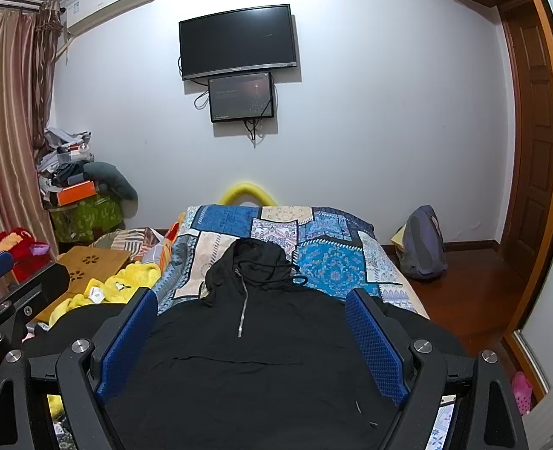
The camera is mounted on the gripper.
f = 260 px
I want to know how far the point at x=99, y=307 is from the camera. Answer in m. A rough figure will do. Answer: About 0.51 m.
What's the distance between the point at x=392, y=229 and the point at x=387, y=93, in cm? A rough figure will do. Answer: roughly 92 cm
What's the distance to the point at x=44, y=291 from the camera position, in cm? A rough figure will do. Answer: That's 19 cm.
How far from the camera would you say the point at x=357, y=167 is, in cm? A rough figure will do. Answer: I'd say 160 cm.
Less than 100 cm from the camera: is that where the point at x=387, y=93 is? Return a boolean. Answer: false
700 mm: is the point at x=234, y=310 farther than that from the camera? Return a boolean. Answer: false
